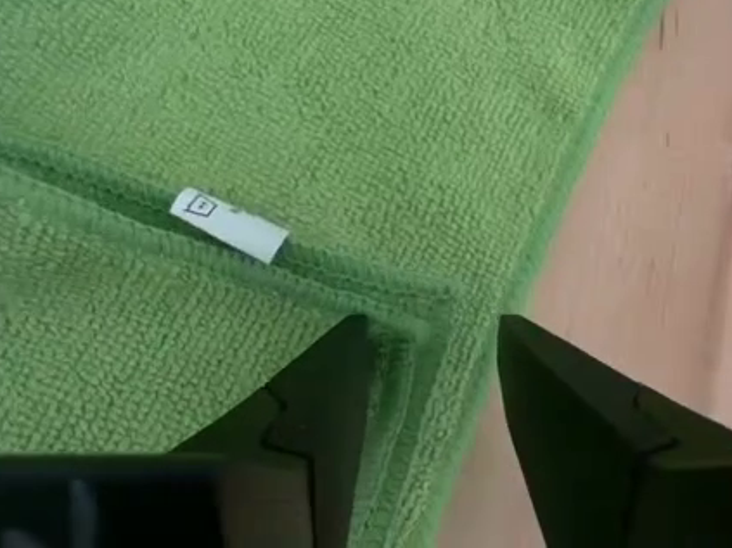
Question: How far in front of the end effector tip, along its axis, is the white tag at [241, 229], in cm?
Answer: 1.5

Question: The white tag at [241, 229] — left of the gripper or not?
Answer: Yes.

